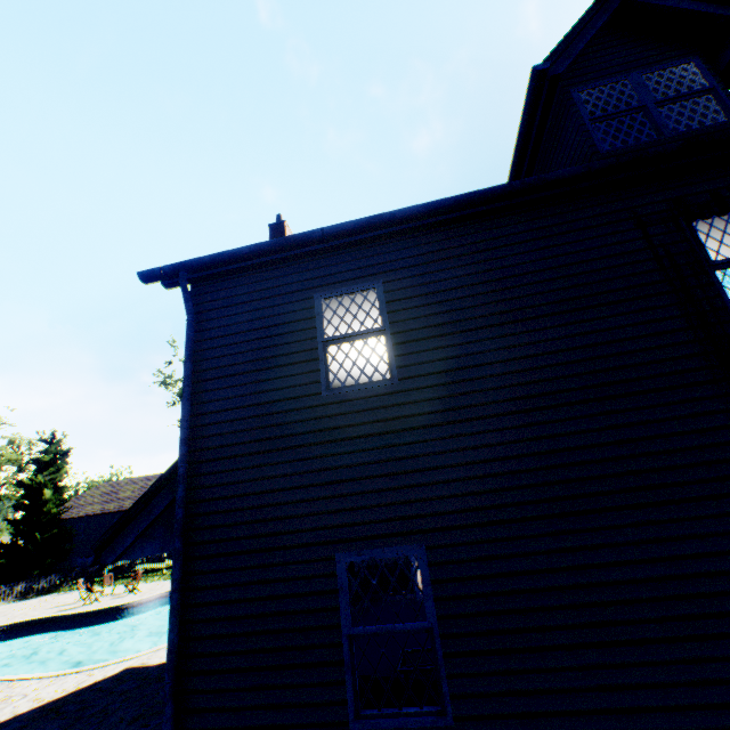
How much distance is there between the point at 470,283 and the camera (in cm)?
505

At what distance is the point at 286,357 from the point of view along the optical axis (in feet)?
17.1

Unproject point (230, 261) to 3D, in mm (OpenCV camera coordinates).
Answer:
(-2047, -1576, 5574)

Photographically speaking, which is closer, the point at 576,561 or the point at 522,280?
the point at 576,561

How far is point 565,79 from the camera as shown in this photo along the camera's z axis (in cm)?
621

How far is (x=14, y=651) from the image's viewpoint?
53.9 ft

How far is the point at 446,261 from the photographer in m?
5.24

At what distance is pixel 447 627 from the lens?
3799mm

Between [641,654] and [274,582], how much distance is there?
12.4 ft

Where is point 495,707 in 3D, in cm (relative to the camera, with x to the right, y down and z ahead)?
(126, 330, 352)

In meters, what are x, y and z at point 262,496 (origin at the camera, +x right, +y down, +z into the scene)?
(-1.29, 1.67, 4.62)

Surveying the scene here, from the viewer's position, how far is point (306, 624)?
13.3ft

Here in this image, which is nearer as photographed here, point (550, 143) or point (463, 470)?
point (463, 470)

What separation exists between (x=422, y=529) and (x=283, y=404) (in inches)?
93.3

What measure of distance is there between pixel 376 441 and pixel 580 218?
13.6 ft

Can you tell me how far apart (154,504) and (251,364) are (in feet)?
7.50

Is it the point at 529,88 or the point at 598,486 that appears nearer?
the point at 598,486

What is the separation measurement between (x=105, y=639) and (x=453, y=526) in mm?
21592

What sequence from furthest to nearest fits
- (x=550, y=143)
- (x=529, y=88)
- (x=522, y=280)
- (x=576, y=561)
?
(x=550, y=143), (x=529, y=88), (x=522, y=280), (x=576, y=561)

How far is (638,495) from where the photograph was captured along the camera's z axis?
3.87 meters

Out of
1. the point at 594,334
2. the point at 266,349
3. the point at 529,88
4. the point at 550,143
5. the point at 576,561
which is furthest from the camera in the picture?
the point at 550,143

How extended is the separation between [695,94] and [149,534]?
10.4 metres

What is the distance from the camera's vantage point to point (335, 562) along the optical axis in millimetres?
4207
